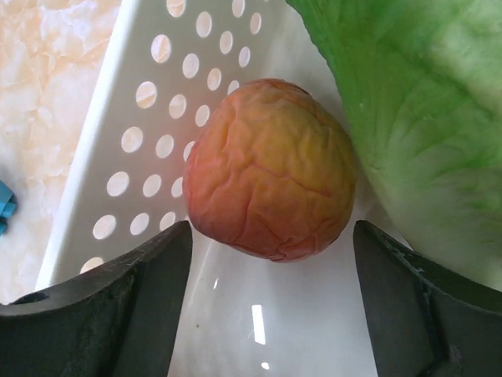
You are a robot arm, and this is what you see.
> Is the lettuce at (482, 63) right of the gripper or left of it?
right
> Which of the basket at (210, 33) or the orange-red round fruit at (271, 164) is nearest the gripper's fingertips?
the orange-red round fruit
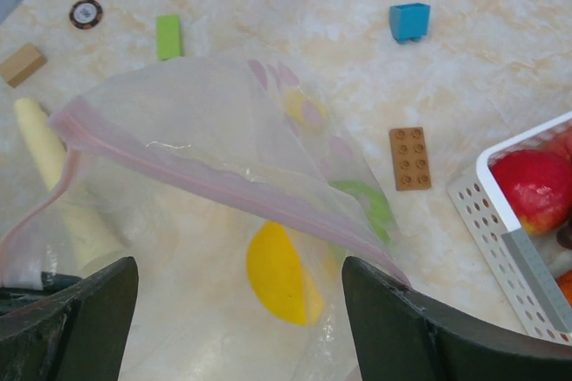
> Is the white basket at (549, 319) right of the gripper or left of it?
right
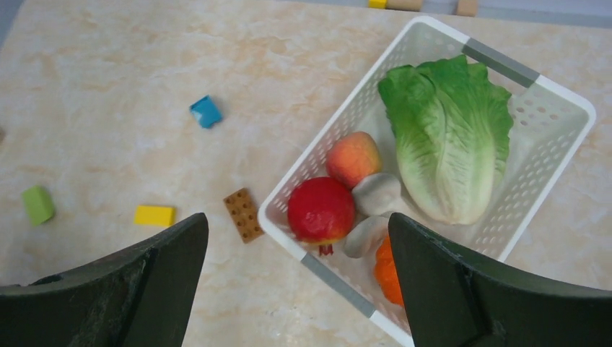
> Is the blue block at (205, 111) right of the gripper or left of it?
left
